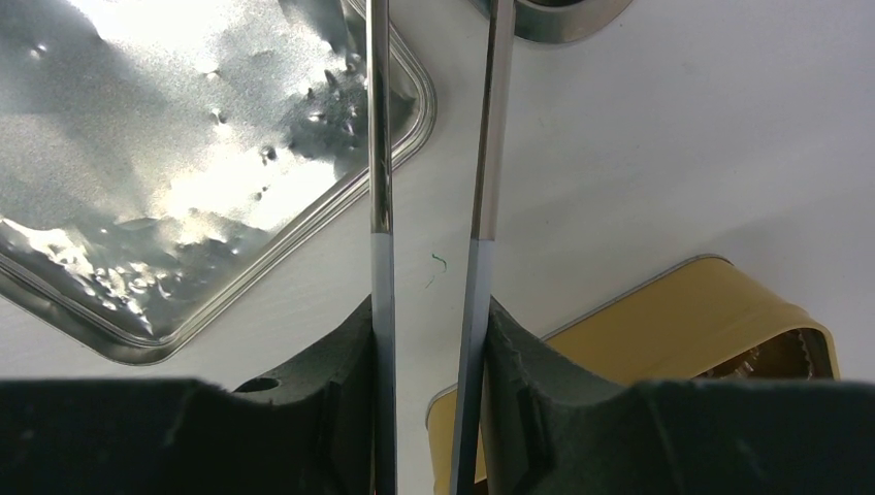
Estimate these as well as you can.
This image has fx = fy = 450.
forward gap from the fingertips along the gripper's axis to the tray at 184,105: 6 cm
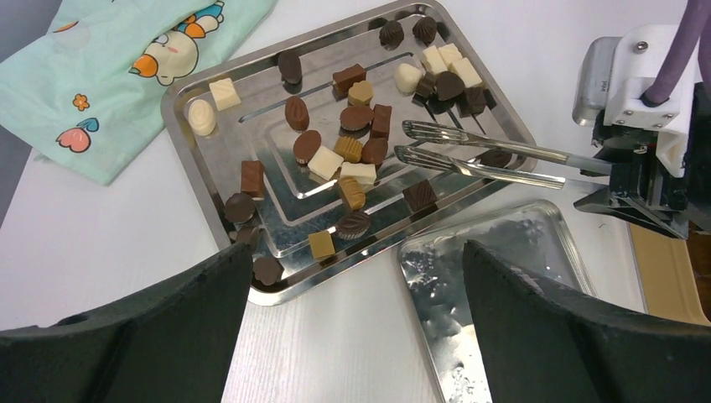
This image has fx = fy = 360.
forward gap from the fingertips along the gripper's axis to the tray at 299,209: 15 cm
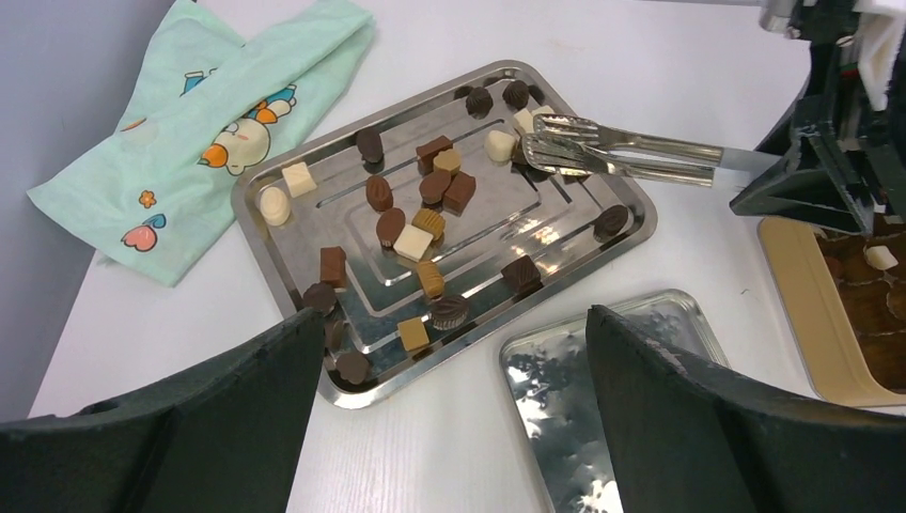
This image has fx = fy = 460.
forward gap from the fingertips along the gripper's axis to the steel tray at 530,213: 24 cm
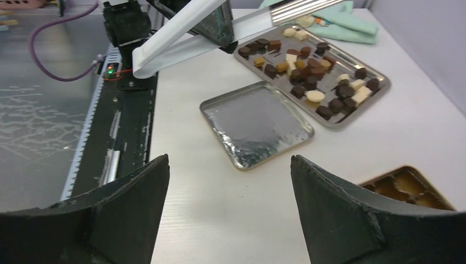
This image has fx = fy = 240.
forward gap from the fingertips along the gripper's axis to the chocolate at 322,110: 28 cm
